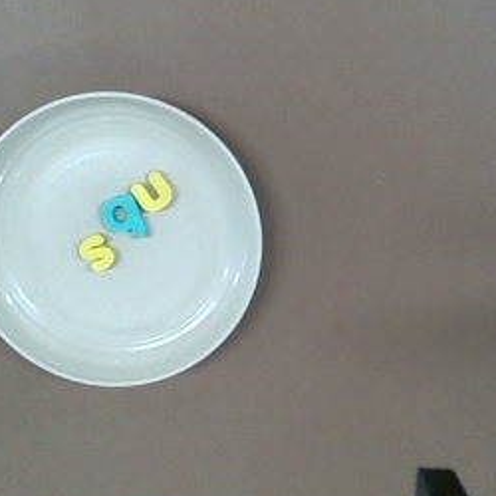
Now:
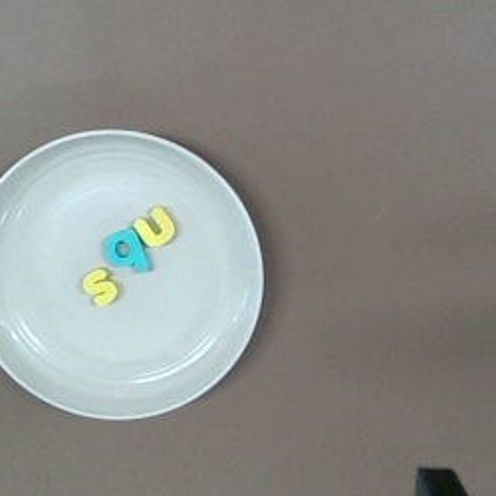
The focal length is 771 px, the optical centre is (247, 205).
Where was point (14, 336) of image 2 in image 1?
[11, 303]
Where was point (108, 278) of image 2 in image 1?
[105, 244]
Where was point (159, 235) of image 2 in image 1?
[157, 199]
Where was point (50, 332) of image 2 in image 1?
[47, 299]
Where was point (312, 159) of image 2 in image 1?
[312, 123]
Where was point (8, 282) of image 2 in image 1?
[5, 248]
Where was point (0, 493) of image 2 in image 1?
out of view
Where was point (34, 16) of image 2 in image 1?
out of view
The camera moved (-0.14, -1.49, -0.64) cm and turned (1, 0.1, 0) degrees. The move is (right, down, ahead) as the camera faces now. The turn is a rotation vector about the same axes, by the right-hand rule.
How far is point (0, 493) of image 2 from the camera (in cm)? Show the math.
In image 1: out of view, so can't triangulate
Depth ≈ 56.5 cm
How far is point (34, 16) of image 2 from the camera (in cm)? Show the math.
In image 1: out of view, so can't triangulate
Depth ≈ 50.8 cm
